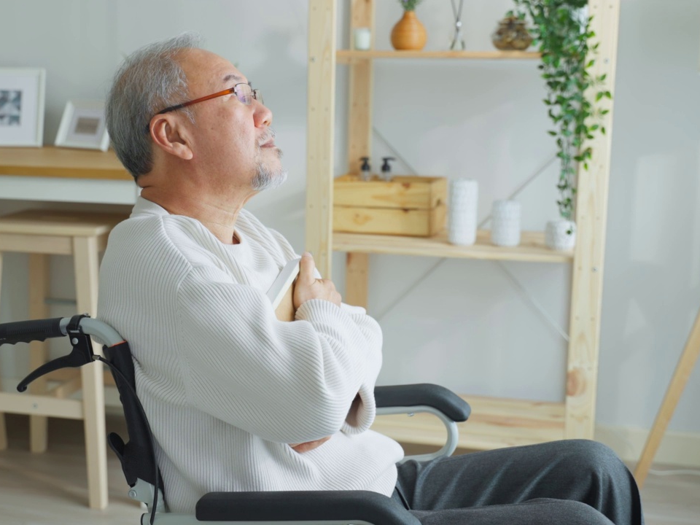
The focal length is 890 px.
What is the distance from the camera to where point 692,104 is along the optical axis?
2.62 m

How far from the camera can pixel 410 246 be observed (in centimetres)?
246

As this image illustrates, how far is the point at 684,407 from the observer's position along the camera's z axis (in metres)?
2.80

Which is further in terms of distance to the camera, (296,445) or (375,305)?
(375,305)

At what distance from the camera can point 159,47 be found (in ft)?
4.66

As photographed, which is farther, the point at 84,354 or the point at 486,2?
the point at 486,2

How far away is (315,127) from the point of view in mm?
2371

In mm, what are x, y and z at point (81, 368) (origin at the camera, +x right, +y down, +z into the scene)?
(-772, 305, 2518)

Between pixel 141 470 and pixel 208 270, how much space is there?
30 centimetres

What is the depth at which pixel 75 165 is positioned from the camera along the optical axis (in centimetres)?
239

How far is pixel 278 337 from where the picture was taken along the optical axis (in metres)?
1.21

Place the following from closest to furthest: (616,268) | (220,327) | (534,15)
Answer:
(220,327)
(534,15)
(616,268)

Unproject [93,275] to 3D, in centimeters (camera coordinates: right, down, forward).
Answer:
(-69, 3, 236)

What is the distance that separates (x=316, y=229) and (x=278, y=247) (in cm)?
83

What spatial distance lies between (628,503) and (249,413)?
0.65 meters

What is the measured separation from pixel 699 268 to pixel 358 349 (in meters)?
1.74

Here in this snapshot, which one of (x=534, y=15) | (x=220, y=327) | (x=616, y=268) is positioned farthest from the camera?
(x=616, y=268)

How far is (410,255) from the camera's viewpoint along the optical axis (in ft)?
9.30

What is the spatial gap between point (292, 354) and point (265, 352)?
1.6 inches

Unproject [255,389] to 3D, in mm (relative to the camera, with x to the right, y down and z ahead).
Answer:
(-126, 170, 1180)

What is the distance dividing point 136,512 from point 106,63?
4.74 feet

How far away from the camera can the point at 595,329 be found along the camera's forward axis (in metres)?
2.35
